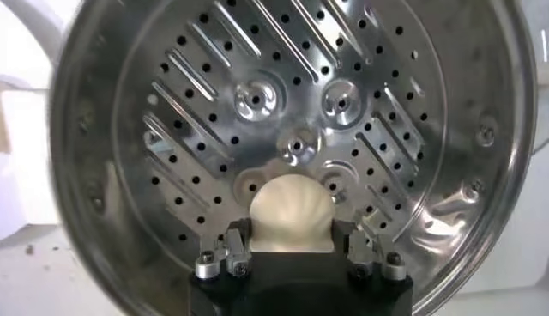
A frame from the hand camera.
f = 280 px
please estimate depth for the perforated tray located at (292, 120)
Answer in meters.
0.229 meters

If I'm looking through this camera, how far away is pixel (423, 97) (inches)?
9.6 inches

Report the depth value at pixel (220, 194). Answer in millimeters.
237 millimeters

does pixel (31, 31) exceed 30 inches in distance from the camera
No

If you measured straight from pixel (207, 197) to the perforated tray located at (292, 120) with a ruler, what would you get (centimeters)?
9.4 centimeters

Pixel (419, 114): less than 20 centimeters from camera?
No

